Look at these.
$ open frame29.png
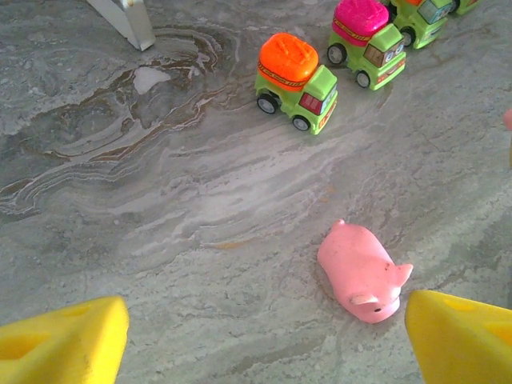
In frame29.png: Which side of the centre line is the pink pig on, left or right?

right

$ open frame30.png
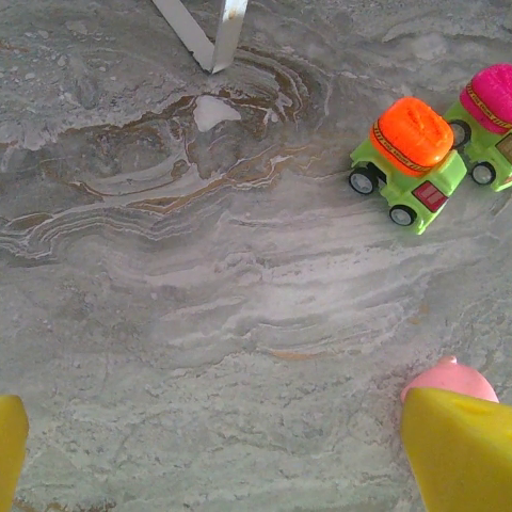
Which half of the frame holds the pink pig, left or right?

right

